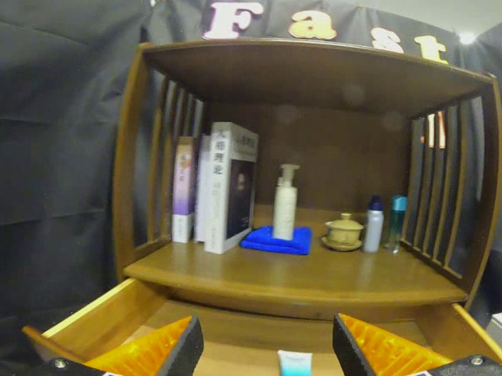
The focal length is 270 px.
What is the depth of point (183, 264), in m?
0.429
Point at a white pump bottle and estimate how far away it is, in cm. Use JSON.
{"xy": [287, 191], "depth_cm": 57.7}
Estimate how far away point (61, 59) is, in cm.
65.2
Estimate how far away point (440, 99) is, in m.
0.415
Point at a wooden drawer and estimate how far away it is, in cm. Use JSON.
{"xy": [145, 304], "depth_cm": 39.7}
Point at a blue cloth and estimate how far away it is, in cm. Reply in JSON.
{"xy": [261, 239], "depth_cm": 55.4}
